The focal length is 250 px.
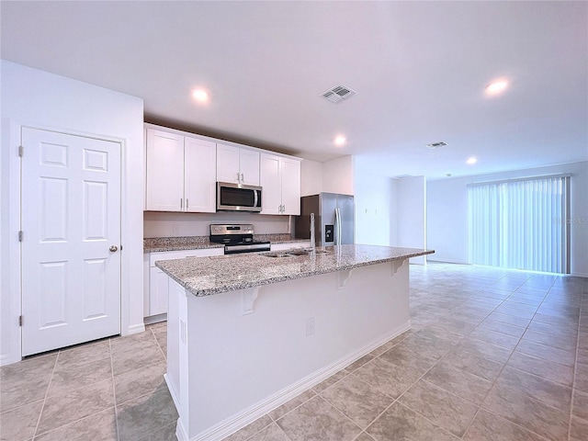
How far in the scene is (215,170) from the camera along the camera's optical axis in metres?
3.59

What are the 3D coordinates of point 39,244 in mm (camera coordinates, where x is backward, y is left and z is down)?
(-2199, 2218, 213)

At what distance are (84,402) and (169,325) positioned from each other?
2.20 ft

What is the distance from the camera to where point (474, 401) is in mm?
1644

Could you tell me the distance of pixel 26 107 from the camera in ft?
7.06

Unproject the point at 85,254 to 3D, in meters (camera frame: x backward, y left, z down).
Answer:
(-2.40, 1.98, 0.33)

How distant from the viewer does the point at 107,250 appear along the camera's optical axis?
2.50 m

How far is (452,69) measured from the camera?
212 cm

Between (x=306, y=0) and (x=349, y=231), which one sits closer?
(x=306, y=0)

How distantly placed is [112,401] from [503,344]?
3.31 metres

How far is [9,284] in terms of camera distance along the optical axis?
6.81 feet

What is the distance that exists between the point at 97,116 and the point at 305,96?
2053 millimetres

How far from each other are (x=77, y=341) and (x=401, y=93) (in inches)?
155

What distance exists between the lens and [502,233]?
640 centimetres

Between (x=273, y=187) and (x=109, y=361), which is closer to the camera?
(x=109, y=361)

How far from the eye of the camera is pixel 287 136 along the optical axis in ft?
12.6

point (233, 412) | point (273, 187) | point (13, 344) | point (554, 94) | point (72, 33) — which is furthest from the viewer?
point (273, 187)

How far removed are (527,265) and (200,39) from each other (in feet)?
26.0

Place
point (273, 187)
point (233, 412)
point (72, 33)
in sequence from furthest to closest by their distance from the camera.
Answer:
point (273, 187) > point (72, 33) > point (233, 412)

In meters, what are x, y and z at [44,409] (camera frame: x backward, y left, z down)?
(-1.56, 1.55, 1.17)

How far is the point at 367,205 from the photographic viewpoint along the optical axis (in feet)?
21.4

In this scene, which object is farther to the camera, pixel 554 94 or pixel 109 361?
pixel 554 94

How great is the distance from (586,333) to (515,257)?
13.9ft
